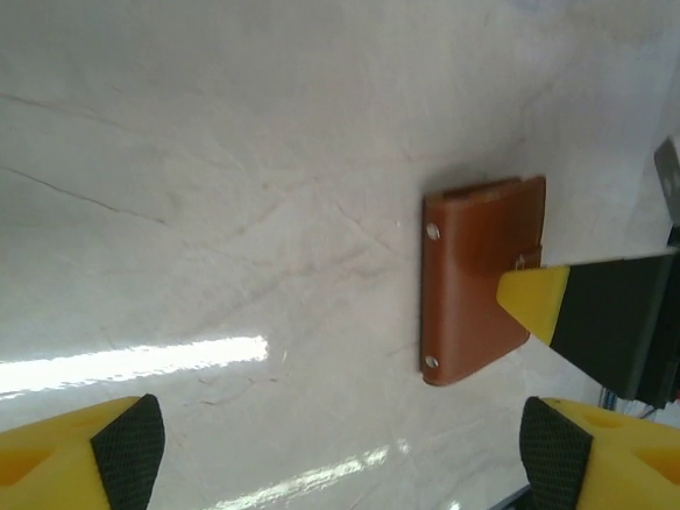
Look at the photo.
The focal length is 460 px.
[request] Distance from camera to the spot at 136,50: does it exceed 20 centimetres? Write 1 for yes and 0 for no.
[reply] 0
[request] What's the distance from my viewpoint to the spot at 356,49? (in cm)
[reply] ~17.6 centimetres
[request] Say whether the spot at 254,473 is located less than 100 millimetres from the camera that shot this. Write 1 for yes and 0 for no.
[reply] 0
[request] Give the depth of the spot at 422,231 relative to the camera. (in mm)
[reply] ~226 millimetres
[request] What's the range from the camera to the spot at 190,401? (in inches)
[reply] ~6.7 inches
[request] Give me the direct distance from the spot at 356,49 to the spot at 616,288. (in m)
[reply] ~0.140 metres
